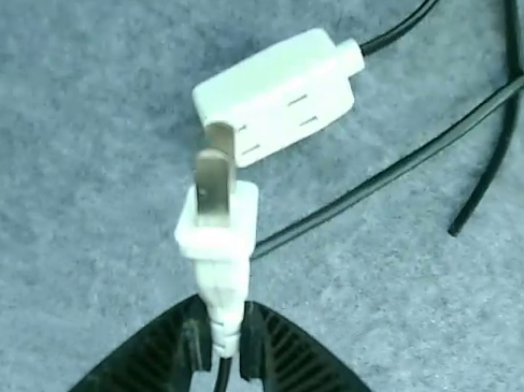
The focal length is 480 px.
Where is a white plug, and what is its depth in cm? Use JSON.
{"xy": [286, 91], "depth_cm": 14.9}
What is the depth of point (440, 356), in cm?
22.6
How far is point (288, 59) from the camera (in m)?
0.151
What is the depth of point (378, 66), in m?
0.173
